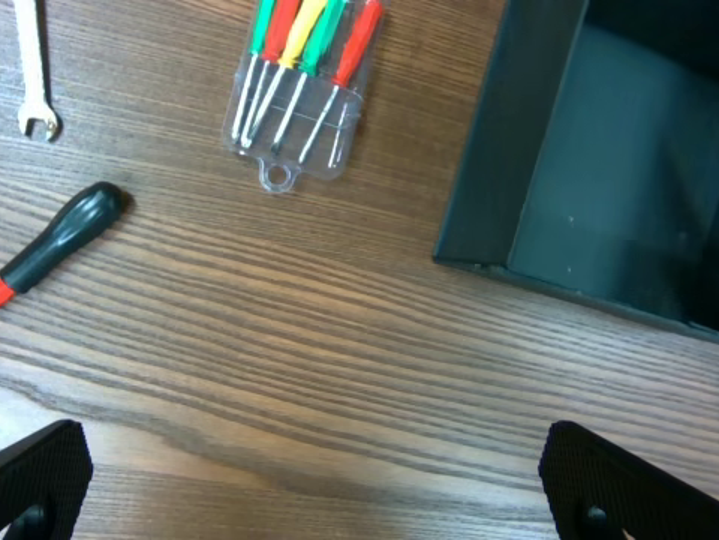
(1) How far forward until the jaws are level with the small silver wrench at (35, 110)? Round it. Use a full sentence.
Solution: In the pointing direction, the distance still to close between the jaws and the small silver wrench at (35, 110) is 8 inches.
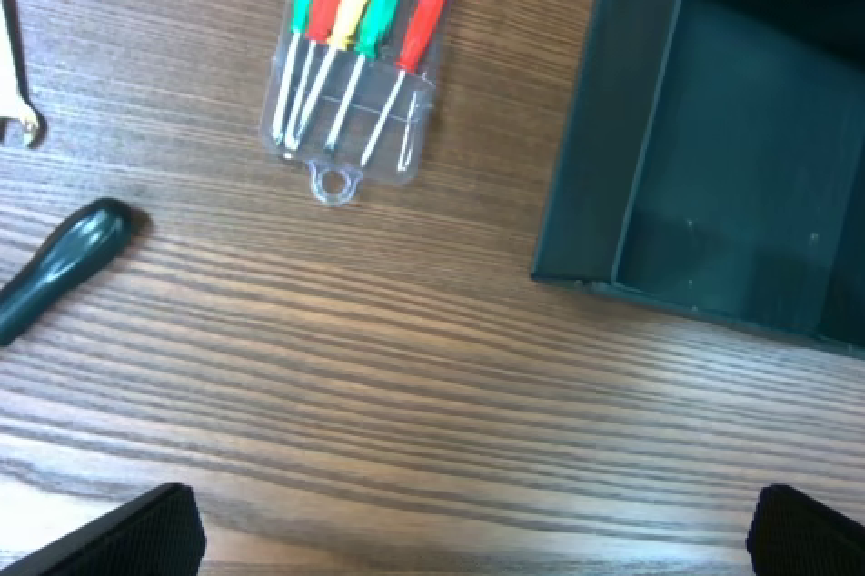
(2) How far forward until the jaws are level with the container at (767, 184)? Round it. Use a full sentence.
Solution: In the pointing direction, the distance still to close between the jaws and the container at (767, 184) is 11 inches.
